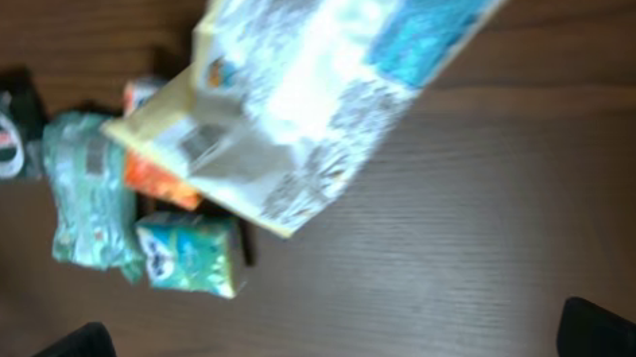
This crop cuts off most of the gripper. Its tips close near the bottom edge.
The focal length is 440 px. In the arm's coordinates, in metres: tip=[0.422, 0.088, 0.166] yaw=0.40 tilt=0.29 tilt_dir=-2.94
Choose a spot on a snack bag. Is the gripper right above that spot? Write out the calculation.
Snack bag: pixel (189, 243)
Spot straight below the gripper: (410, 143)
Gap right in the picture ≈ -0.137 m
Gap up in the picture ≈ -0.071 m
Picture right, in the arm's axes = (cos(yaw), sin(yaw)) = (cos(0.40), sin(0.40)) = (0.921, 0.389)
Picture up, in the arm's axes = (-sin(yaw), cos(yaw)) = (-0.389, 0.921)
Move = gap right · picture right + gap up · picture up = -0.137 · (0.921, 0.389) + (-0.071) · (-0.389, 0.921) = (-0.099, -0.119) m
New position = tip + move = (0.422, 0.088) + (-0.099, -0.119) = (0.323, -0.031) m
Distance to move = √((-0.099)² + (-0.119)²) = 0.155 m
Lined up (within 0.02 m)? 0.155 ≥ 0.02, so no
